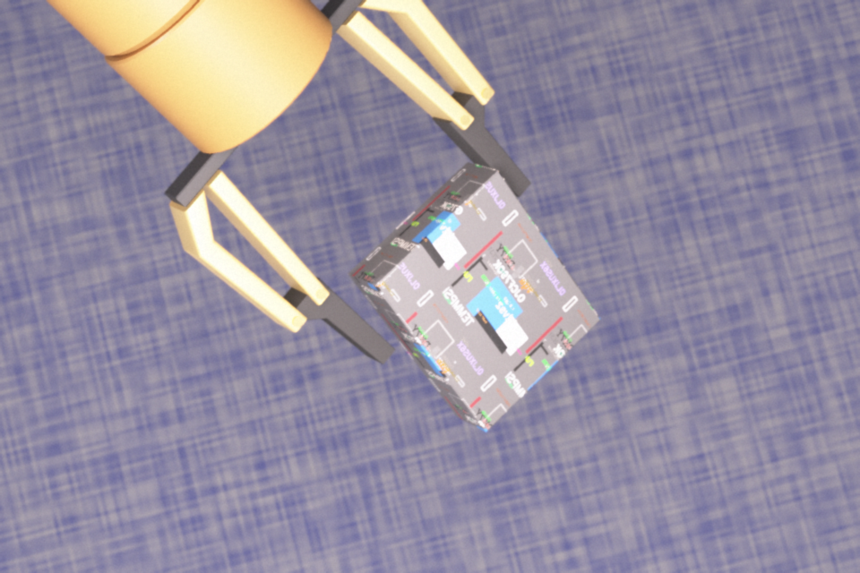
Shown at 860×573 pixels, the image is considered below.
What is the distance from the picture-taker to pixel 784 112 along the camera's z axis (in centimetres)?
110.2

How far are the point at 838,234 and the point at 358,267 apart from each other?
0.434m

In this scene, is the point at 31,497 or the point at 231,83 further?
the point at 31,497

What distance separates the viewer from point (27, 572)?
3.488 feet

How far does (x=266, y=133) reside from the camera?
43.30 inches

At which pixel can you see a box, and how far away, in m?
(476, 295), 0.765 m

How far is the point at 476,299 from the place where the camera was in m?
0.765

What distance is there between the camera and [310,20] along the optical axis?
0.691 metres

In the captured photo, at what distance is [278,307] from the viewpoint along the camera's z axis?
726 mm

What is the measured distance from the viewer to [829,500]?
1070 mm

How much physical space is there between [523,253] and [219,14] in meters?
0.184

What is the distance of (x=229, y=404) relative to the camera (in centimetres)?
107.7

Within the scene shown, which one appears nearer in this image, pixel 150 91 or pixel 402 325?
pixel 150 91

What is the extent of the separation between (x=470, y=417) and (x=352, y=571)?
308mm

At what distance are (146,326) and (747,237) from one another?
37.3 centimetres

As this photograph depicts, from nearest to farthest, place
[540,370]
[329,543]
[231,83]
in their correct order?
[231,83]
[540,370]
[329,543]

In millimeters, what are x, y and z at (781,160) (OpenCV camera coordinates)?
(218, -78, 1098)

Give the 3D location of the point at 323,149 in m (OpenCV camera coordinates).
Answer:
(-0.066, -0.085, 1.098)
